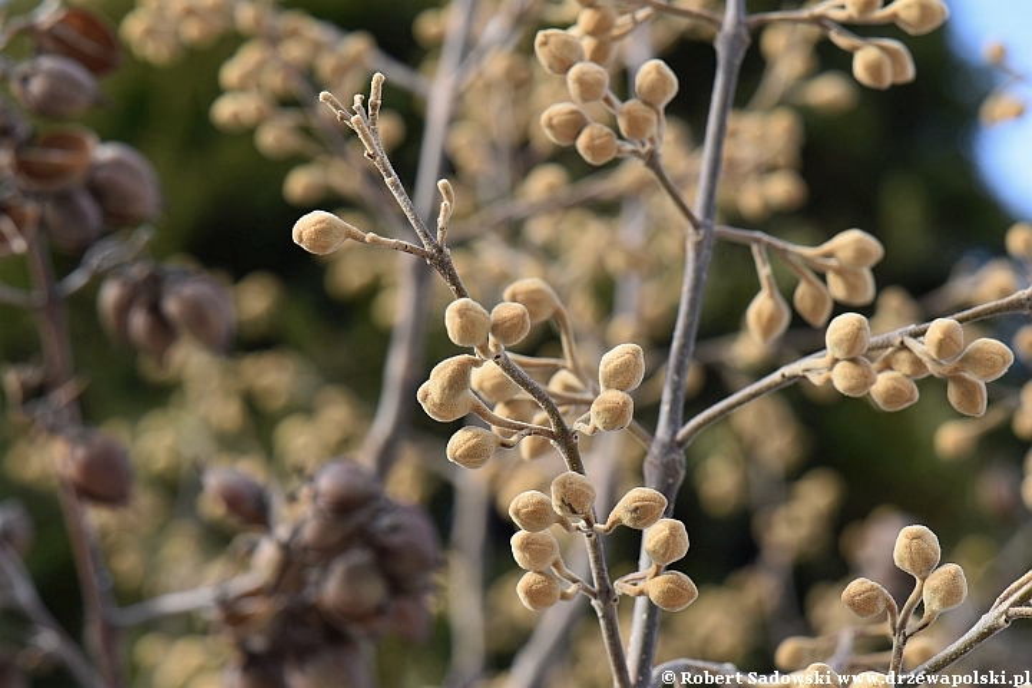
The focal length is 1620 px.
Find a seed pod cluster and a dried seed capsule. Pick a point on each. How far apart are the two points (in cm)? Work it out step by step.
Seed pod cluster: at (165, 308), depth ≈ 56.0 cm
Dried seed capsule: at (98, 467), depth ≈ 53.8 cm
Offset across the image ≈ 5.6 cm
Depth offset = 56.0 − 53.8 = 2.2 cm
Straight-line distance = √(offset across the image² + depth offset²) = √(5.6² + 2.2²) = 6.0 cm
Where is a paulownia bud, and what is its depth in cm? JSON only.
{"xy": [323, 232], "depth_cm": 35.4}
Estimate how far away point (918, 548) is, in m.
0.36
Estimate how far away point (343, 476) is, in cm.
49.4
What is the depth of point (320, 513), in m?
0.50
